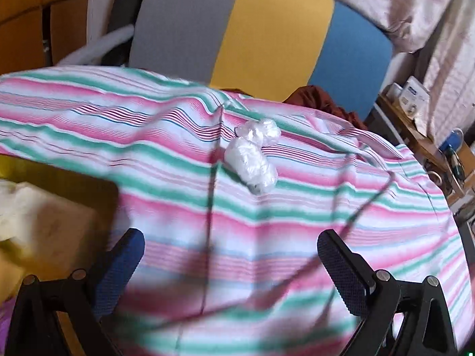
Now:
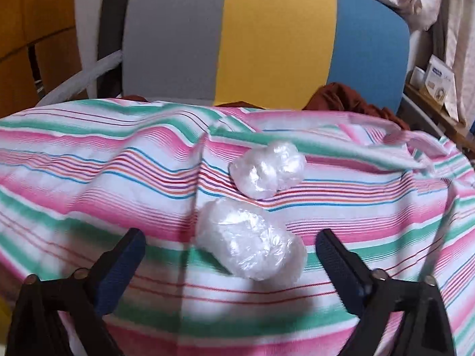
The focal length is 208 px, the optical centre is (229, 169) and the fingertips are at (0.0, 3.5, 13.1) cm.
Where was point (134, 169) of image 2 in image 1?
[180, 120]
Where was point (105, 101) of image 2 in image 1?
[141, 71]
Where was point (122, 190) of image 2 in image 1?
[174, 132]
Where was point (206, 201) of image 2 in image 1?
[225, 143]
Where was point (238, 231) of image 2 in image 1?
[248, 152]
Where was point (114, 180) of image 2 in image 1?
[169, 125]
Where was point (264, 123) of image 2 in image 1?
[255, 107]
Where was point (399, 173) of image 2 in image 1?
[344, 154]
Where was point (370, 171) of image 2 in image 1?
[323, 149]
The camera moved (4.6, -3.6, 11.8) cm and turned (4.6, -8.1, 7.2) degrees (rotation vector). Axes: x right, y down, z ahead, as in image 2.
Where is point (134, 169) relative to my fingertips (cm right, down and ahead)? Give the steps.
Match in image 1: (180, 120)
Lens distortion: small
With the camera's turn undone = (180, 120) rotated by (-4.6, 8.1, -7.2) degrees = (206, 143)
Parallax in x = 206 - 134 = 72 px
Pixels from centre = 206 - 229 = -23 px
Depth = (focal length * move right - pixels from centre * move ahead) / parallax = (208 * 4.6 - (-23) * 11.8) / 72 = (956.8 - (-271.4)) / 72 = 1228.2 / 72 = 17.1 cm
Right of the camera: about -8.5 cm
Down from the camera: about 0.1 cm
From the fingertips = (right, down, depth) - fingertips = (-8.5, 0.1, 17.1) - (0.0, 3.5, 13.1) = (-8.5, -3.4, 4.0) cm
Would closing now pinch that exact spot? no
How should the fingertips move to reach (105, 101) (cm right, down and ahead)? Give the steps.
Match in image 1: (141, 71)
Lens distortion: too large to triangulate
Depth by eye: about 23.3 cm
Right of the camera: about -16.8 cm
Down from the camera: about -9.2 cm
From the fingertips = (right, down, depth) - fingertips = (-16.8, -9.2, 23.3) - (0.0, 3.5, 13.1) = (-16.8, -12.7, 10.2) cm
Would closing now pinch that exact spot? no
